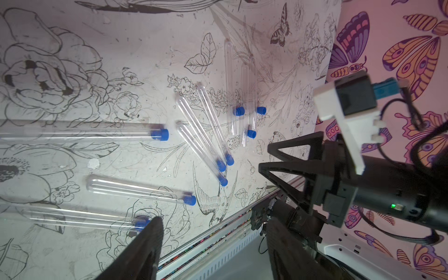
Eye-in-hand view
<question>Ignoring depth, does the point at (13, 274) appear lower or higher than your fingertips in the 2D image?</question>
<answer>Lower.</answer>
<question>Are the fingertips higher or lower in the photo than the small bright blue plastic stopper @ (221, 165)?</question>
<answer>Lower.</answer>
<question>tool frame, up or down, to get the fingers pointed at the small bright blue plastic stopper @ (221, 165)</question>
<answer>Down.</answer>
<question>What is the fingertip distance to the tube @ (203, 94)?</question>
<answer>19.4 centimetres.</answer>
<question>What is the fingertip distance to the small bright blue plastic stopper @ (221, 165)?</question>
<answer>20.9 centimetres.</answer>
